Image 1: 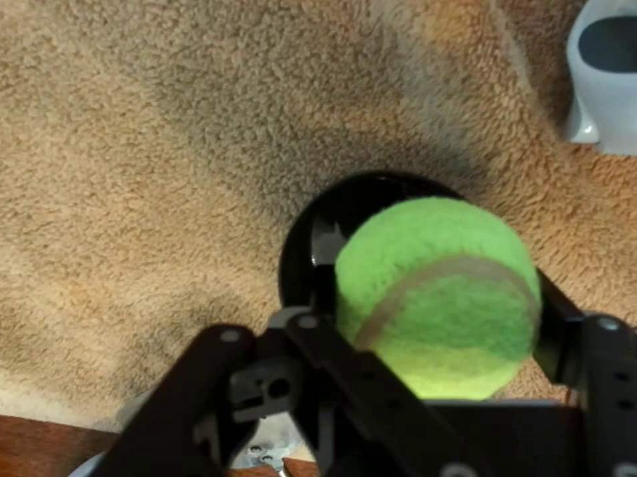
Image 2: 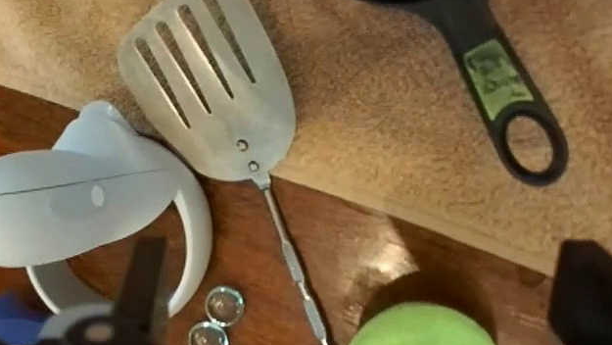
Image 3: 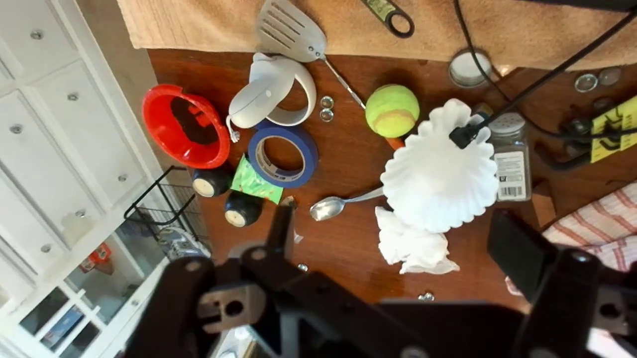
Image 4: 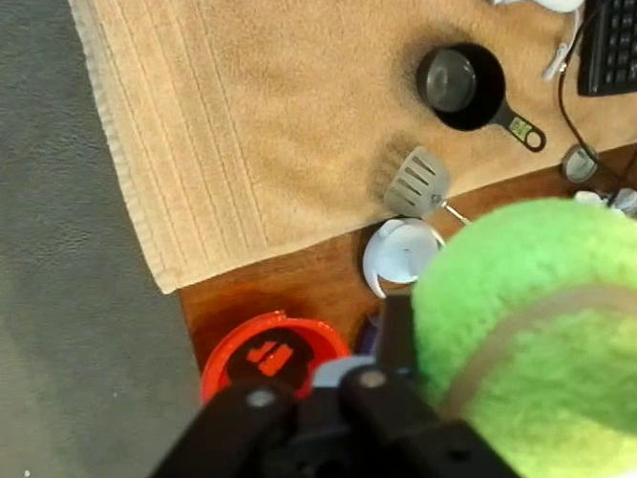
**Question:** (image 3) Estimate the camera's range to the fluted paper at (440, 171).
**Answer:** Maybe 18.4 inches.

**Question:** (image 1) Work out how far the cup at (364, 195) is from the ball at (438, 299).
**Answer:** The distance is about 2.3 inches.

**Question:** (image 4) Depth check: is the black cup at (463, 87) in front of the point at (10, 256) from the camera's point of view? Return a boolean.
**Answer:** true

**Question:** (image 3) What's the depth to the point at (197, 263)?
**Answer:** The depth is 4.2 inches.

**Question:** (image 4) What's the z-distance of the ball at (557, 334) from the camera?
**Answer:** Around 4.9 inches.

